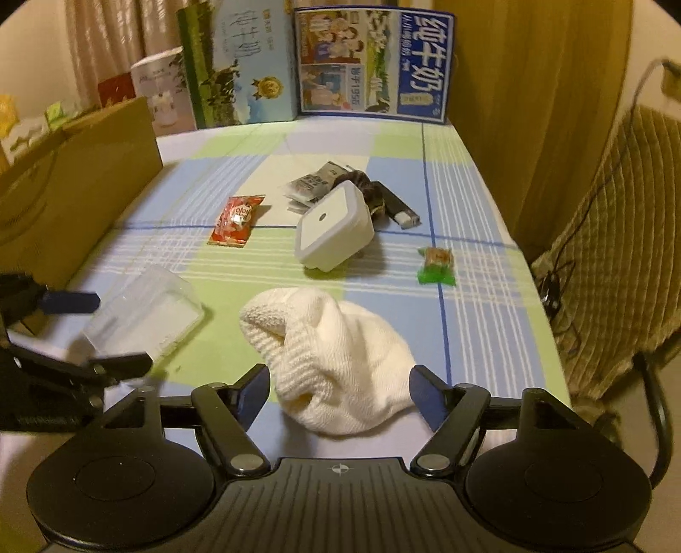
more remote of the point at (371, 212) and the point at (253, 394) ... the point at (371, 212)
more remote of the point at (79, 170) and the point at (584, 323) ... the point at (584, 323)
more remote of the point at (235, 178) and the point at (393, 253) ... the point at (235, 178)
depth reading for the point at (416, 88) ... 47.8 cm
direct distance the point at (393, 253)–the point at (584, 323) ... 61.7 cm
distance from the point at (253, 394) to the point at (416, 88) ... 57.8 cm
